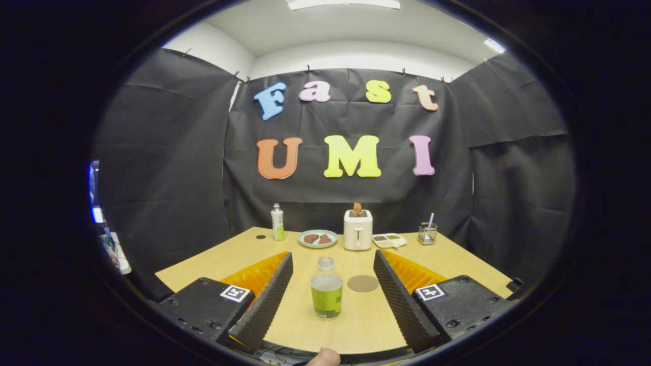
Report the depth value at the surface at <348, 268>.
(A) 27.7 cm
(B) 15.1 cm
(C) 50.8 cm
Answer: (C) 50.8 cm
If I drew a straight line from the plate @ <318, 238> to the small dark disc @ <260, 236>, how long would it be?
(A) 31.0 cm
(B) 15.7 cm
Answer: (A) 31.0 cm
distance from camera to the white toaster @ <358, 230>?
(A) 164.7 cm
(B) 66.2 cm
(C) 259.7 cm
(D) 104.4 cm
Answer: (B) 66.2 cm
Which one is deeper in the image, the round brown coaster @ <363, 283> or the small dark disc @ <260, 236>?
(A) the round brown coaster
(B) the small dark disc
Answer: (B) the small dark disc
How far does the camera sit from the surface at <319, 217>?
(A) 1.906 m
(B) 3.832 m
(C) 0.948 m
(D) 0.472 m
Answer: (C) 0.948 m
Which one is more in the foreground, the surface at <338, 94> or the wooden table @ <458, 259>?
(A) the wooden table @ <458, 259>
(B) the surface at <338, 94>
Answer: (A) the wooden table @ <458, 259>
